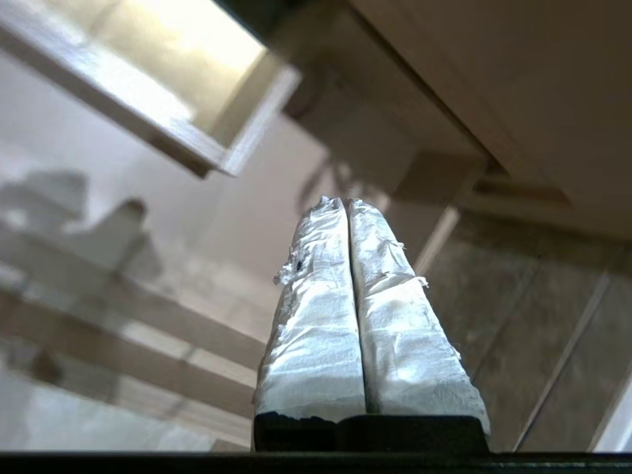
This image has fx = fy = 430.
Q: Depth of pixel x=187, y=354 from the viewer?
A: 0.454 m
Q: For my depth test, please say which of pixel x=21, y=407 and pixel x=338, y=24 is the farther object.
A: pixel x=21, y=407
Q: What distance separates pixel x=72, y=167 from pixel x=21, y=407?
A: 0.511 m
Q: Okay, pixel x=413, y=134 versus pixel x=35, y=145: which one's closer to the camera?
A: pixel x=35, y=145
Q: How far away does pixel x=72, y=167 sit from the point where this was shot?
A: 0.460 m
